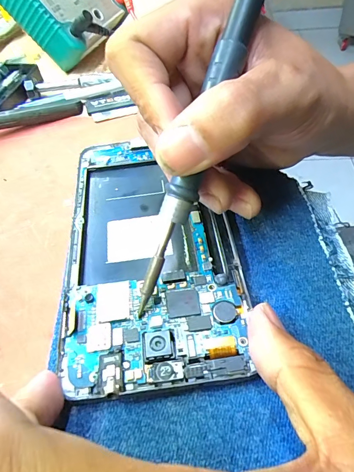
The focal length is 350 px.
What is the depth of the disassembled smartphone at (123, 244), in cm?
17.0
